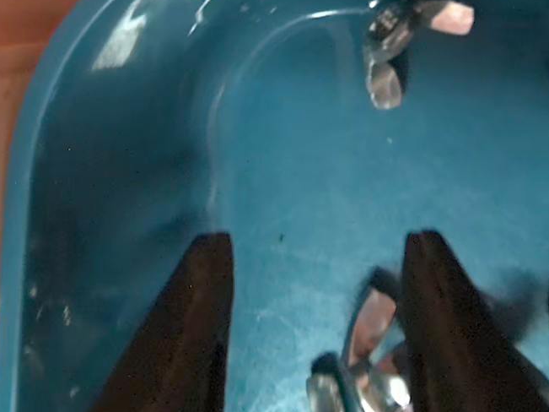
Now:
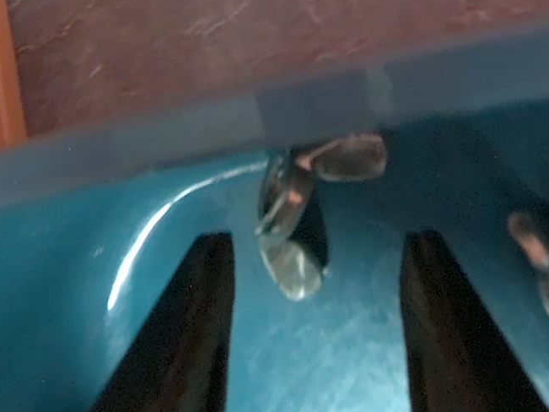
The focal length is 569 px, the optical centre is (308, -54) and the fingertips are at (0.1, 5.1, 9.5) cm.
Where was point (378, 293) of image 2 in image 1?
[439, 118]
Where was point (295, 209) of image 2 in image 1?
[401, 41]
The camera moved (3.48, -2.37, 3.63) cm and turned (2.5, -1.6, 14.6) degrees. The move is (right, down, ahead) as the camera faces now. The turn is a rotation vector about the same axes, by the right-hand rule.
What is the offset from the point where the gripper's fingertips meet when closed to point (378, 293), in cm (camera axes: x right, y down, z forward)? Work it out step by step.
Same point in image 1: (439, 118)
Lens distortion: small
With the camera's turn undone = (439, 118) rotated by (-2.5, 1.6, -14.6) degrees = (501, 105)
Shift in y = 105 - 293 = -188 px
Pixels from centre = 105 - (-54) = 159 px
Depth = (focal length * move down - pixels from centre * move ahead) / shift = (569 * (-2.37) - 159 * 3.63) / (-188) = (-1348.53 - 577.17) / (-188) = -1925.7 / (-188) = 10.2 cm
Right of the camera ~ 1.3 cm
Down from the camera ~ 5.8 cm
From the fingertips = (right, down, depth) - fingertips = (1.3, 5.8, 10.2) - (0.1, 5.1, 9.5) = (1.2, 0.7, 0.7) cm
Between the fingers? maybe
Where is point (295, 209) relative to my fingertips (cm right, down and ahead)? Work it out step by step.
Same point in image 1: (401, 41)
Lens distortion: small
With the camera's turn undone = (401, 41) rotated by (-2.5, 1.6, -14.6) degrees = (442, 38)
Shift in y = 38 - 209 = -171 px
Pixels from centre = 38 - (-54) = 92 px
Depth = (focal length * move down - pixels from centre * move ahead) / shift = (569 * (-2.37) - 92 * 3.63) / (-171) = (-1348.53 - 333.96) / (-171) = -1682.49 / (-171) = 9.8 cm
Right of the camera ~ -0.2 cm
Down from the camera ~ 4.2 cm
From the fingertips = (right, down, depth) - fingertips = (-0.2, 4.2, 9.8) - (0.1, 5.1, 9.5) = (-0.3, -0.9, 0.3) cm
Between the fingers? maybe
